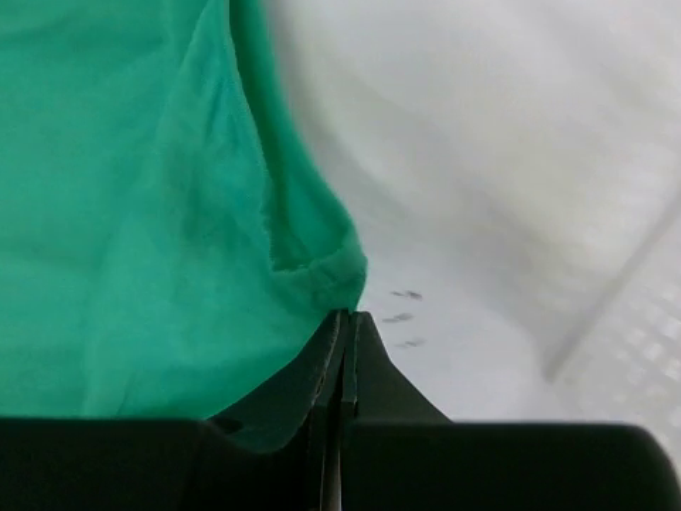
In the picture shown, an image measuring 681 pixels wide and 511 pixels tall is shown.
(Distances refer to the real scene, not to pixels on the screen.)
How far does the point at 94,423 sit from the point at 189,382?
0.179 metres

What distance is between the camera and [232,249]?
0.634 ft

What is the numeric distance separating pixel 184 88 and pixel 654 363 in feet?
0.784

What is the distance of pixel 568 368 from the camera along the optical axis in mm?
251

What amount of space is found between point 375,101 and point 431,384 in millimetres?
122

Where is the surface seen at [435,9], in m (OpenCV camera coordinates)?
(0.030, -0.079, 0.176)

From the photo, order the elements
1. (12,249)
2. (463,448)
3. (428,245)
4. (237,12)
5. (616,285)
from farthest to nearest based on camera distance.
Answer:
(616,285) > (428,245) > (12,249) > (237,12) > (463,448)

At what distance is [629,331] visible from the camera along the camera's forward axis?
0.247 meters

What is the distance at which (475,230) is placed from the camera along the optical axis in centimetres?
21.1

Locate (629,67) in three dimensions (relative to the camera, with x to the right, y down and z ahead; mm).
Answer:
(107, -69, 197)

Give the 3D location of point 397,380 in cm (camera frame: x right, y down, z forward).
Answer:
(1.0, 2.1, 9.5)

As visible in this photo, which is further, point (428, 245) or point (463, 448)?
point (428, 245)

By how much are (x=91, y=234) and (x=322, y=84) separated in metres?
0.090

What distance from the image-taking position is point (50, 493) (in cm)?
3.2

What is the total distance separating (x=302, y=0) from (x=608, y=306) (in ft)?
0.591

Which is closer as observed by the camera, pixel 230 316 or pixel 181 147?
pixel 181 147

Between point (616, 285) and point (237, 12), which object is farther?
point (616, 285)

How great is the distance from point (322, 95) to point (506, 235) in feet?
0.298

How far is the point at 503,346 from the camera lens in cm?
23.7

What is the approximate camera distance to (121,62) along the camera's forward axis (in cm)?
16.8

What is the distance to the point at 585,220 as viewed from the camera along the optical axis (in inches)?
8.66

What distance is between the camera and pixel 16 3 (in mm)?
157

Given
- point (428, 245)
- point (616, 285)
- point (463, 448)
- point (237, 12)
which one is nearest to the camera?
point (463, 448)
